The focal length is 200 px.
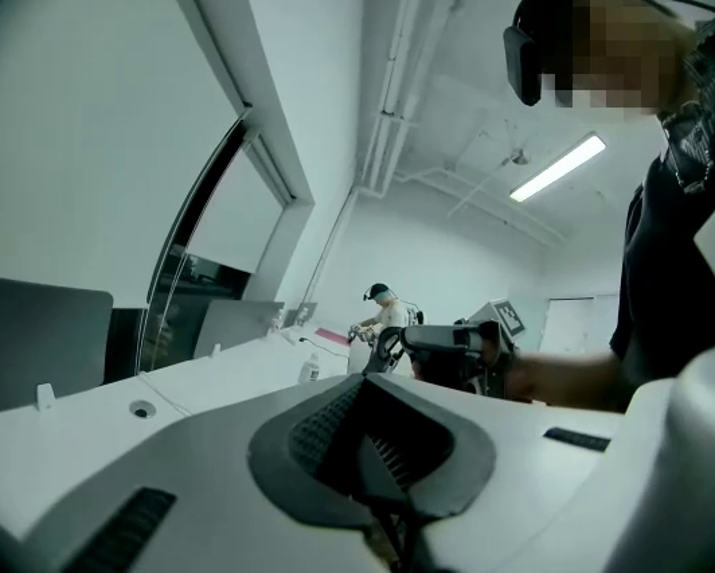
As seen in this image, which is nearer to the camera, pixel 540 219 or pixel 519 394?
pixel 519 394

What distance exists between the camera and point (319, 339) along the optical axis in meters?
1.767

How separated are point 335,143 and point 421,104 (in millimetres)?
1407

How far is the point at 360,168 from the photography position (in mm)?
2469

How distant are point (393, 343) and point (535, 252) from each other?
12.610 feet

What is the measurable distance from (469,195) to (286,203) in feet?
7.170

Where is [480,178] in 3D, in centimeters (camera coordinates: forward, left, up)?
(253.2, -184.6, 161.3)

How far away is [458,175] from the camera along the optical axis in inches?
99.37

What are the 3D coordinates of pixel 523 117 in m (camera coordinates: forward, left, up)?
(1.364, -1.746, 1.755)

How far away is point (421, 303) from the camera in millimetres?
2768

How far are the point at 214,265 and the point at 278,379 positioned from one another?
74.4 centimetres

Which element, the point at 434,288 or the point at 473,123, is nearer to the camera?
the point at 473,123

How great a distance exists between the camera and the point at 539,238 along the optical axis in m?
2.828

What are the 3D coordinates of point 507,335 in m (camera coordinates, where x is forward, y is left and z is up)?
(0.221, -0.190, -0.064)

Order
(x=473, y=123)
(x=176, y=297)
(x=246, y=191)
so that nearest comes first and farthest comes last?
(x=176, y=297)
(x=246, y=191)
(x=473, y=123)

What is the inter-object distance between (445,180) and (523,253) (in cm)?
190.5

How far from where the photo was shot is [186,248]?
27.04 inches

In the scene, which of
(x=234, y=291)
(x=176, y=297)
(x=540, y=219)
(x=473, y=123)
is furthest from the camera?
(x=540, y=219)

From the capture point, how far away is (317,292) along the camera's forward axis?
2662mm

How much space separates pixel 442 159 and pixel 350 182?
143.5 centimetres

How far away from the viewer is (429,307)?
277.4cm

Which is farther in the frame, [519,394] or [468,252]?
[468,252]

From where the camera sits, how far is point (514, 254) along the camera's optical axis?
2939mm
